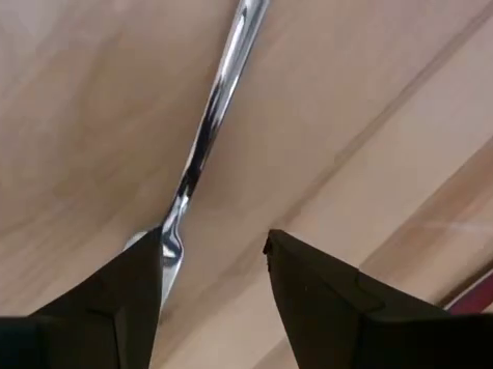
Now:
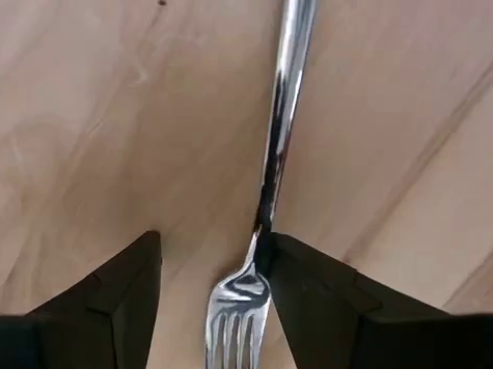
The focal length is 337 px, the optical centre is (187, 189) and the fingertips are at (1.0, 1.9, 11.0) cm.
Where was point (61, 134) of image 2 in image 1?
[17, 41]
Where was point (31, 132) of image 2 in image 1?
out of view
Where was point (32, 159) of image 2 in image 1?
out of view
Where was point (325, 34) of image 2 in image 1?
[271, 33]
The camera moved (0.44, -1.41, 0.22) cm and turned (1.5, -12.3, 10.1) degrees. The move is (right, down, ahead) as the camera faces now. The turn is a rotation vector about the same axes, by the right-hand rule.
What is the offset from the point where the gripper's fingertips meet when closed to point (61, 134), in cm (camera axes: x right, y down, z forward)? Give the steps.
Same point in image 1: (17, 41)
Lens distortion: small
Without the rotation = (17, 41) rotated by (-1.5, 12.3, -10.1) degrees = (81, 86)
Parallax in y = 86 − 134 = -48 px
Pixels from centre = 86 − 189 = -103 px
Depth = (focal length × move down − pixels from centre × move ahead) / parallax = (337 × (-1.41) − (-103) × 0.22) / (-48) = (-475.17 − (-22.66)) / (-48) = -452.51 / (-48) = 9.4 cm
Right of the camera = (x − centre x) × depth / focal length = (61 − 187) × 9.4 / 337 = -3.5 cm
Down from the camera = (y − centre y) × depth / focal length = (134 − 189) × 9.4 / 337 = -1.5 cm
From the fingertips = (right, down, depth) − fingertips = (-3.5, -1.5, 9.4) − (1.0, 1.9, 11.0) = (-4.5, -3.4, -1.6) cm
If I closed now, would that point be between the fingertips? no
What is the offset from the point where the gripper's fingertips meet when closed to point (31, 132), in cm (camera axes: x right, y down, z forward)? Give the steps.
Same point in image 1: out of view, so can't triangulate
Depth by eye ≈ 9.3 cm
Right of the camera = (x − centre x) × depth / focal length = (31 − 187) × 9.3 / 337 = -4.3 cm
Down from the camera = (y − centre y) × depth / focal length = (132 − 189) × 9.3 / 337 = -1.6 cm
From the fingertips = (right, down, depth) − fingertips = (-4.3, -1.6, 9.3) − (1.0, 1.9, 11.0) = (-5.3, -3.5, -1.7) cm
If I closed now, would that point be between the fingertips? no
